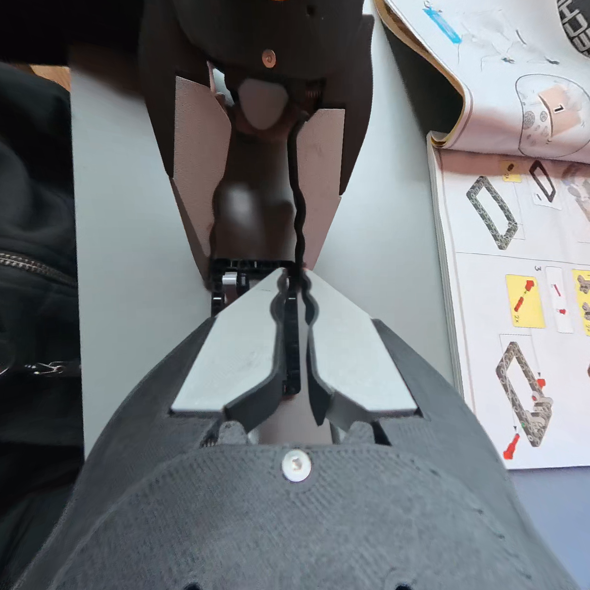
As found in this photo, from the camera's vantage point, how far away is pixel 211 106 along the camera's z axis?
0.11 metres

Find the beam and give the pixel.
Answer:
[292, 351]

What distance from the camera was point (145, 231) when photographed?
170mm

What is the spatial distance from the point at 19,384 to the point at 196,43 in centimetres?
21.2

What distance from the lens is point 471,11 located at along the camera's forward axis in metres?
0.26

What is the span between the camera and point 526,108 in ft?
0.63

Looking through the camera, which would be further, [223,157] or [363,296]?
[363,296]

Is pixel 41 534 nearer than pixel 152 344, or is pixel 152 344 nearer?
pixel 152 344

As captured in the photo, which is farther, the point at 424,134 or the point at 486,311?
the point at 424,134

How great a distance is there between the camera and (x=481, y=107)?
0.18 m

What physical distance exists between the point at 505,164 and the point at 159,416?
320mm

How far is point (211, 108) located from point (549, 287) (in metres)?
0.28

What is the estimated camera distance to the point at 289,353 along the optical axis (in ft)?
0.53

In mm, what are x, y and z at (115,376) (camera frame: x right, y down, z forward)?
(-107, 49, 148)

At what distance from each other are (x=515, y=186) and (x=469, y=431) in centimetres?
26.1

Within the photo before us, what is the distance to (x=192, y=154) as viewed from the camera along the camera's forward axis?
0.12 m

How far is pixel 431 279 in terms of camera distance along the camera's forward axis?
7.67 inches

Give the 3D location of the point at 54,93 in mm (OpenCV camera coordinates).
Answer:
(-162, -136, 167)
